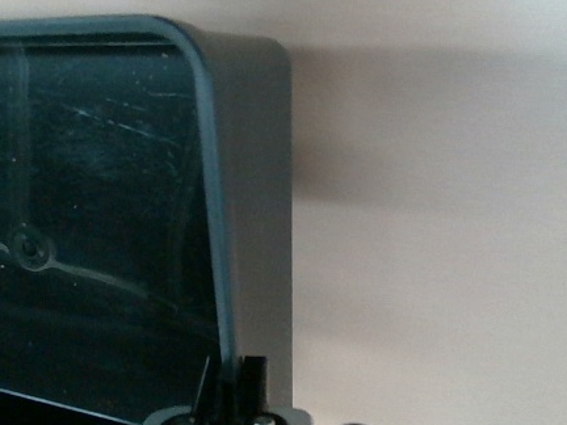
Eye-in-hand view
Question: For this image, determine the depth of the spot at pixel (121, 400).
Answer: around 10.8 in

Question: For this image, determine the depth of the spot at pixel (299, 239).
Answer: around 12.7 in

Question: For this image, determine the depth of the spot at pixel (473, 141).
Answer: around 10.6 in

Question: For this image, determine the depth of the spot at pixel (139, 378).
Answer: around 10.6 in

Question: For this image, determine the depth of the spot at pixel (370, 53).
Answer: around 10.5 in

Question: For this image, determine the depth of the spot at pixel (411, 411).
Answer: around 14.0 in

